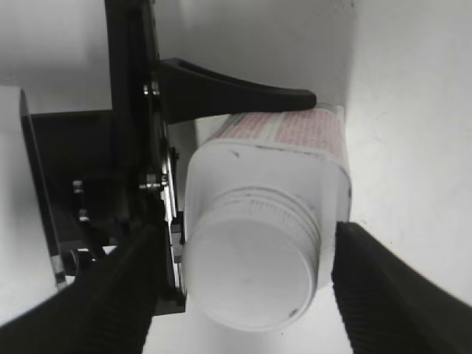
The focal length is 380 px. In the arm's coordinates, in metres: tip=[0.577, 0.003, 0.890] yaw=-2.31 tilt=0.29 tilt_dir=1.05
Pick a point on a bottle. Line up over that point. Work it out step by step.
Bottle: at (268, 194)
Spot straight below the gripper: (246, 252)
Error right in the image ≈ 0.005 m
Error up in the image ≈ 0.021 m
Image right, in the arm's axes = (cos(yaw), sin(yaw)) = (cos(-2.31), sin(-2.31)) = (-0.674, -0.739)
Image up, in the arm's axes = (-sin(yaw), cos(yaw)) = (0.739, -0.674)
Move = error right × image right + error up × image up = 0.005 × (-0.674, -0.739) + 0.021 × (0.739, -0.674) = (0.012, -0.018) m
Goal = tip + move = (0.577, 0.003) + (0.012, -0.018) = (0.589, -0.015) m
Distance to move = √(0.012² + (-0.018)²) = 0.022 m
Lined up to begin with (within 0.02 m)? 0.022 ≥ 0.02, so no
